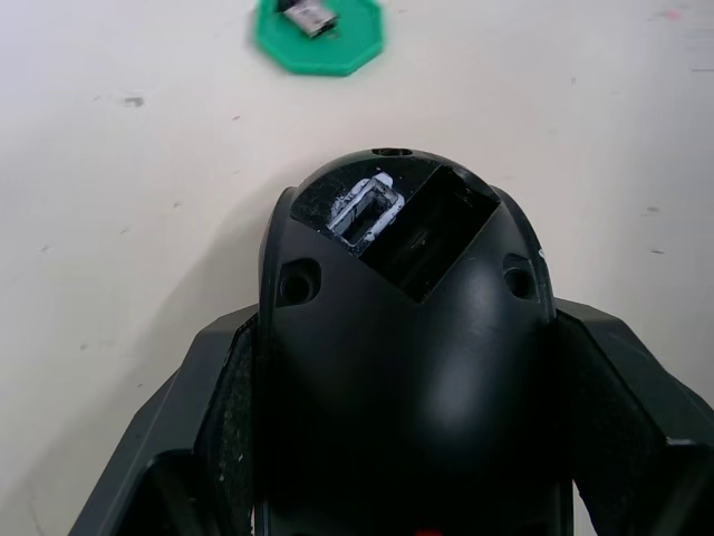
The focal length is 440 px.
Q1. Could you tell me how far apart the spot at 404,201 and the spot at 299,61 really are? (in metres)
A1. 0.091 metres.

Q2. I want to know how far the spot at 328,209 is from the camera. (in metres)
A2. 0.089 metres.

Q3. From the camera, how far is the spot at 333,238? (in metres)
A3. 0.085 metres.

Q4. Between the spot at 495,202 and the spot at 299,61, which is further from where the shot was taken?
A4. The spot at 299,61.

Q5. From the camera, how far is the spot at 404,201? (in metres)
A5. 0.091 metres.

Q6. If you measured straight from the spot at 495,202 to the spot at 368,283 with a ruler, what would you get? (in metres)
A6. 0.034 metres.

